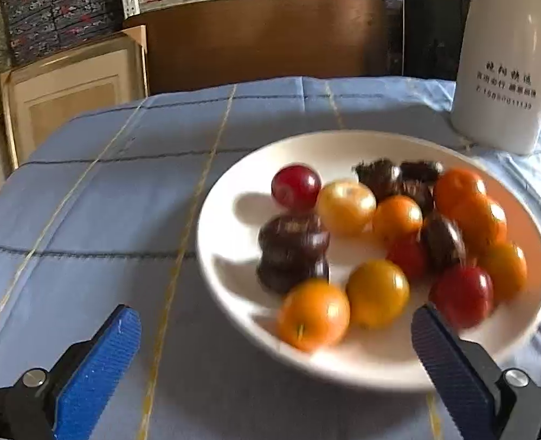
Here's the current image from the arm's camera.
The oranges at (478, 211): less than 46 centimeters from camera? yes
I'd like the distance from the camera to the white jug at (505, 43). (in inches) 11.0
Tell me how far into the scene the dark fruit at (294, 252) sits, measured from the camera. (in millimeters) 182
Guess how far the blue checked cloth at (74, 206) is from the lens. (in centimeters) 30.7
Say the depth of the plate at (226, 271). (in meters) 0.204
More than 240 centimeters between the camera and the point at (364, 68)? no
